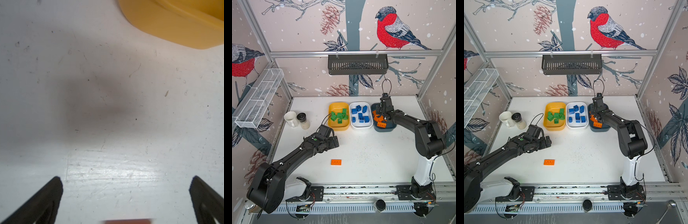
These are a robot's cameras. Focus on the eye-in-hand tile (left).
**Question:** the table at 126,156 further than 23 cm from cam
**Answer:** no

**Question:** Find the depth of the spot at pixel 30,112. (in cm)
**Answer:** ~13.4 cm

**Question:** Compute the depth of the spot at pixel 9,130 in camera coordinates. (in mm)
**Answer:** ~132 mm

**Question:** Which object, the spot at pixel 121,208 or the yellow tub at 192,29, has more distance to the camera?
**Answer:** the spot at pixel 121,208

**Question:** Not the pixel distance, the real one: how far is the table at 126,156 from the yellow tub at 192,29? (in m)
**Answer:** ~0.136 m

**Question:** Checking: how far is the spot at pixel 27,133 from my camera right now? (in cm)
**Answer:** ~13.5 cm

